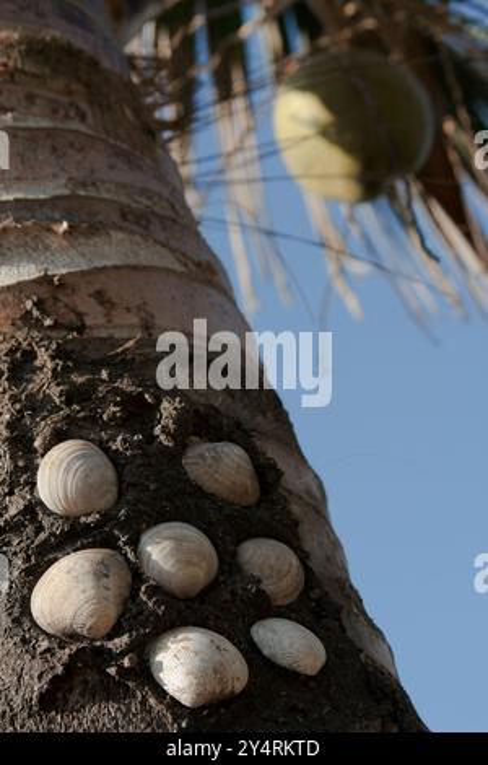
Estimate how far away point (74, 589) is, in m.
1.068
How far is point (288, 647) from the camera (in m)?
1.070
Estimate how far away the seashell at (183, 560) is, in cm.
108.3
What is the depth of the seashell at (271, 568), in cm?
111.5
